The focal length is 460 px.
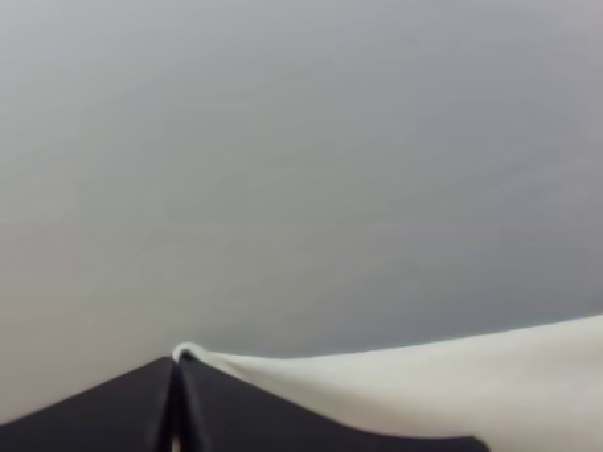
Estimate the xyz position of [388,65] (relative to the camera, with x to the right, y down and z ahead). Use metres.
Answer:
(0.074, -0.125, 0.343)

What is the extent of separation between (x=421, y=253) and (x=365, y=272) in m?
0.053

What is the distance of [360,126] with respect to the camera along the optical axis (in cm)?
35.1

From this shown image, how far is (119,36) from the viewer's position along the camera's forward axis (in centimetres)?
30.3

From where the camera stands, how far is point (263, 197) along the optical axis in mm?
353

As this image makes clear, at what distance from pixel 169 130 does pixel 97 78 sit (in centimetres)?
7.0

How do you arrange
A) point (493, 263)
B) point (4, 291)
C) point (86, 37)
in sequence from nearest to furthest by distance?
1. point (86, 37)
2. point (4, 291)
3. point (493, 263)

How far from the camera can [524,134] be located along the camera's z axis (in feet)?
1.235

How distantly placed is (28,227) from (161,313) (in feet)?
0.444

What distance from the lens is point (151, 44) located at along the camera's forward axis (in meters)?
0.309

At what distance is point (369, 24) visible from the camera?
0.333 m

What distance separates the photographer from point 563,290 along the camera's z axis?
426mm

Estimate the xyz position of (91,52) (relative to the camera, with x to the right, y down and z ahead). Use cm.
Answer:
(-15.1, -13.6, 30.2)

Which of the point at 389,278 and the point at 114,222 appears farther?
the point at 389,278

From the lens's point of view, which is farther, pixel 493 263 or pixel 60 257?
pixel 493 263

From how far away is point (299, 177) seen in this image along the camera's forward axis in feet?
1.159

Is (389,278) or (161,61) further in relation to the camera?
(389,278)

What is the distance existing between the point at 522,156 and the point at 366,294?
0.192m

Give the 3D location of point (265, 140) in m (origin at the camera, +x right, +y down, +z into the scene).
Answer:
(-0.026, -0.064, 0.342)

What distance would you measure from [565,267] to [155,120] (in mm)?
417

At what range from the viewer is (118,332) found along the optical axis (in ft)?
1.184

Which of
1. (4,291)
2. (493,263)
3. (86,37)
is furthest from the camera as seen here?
(493,263)

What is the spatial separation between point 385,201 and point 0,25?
13.53 inches
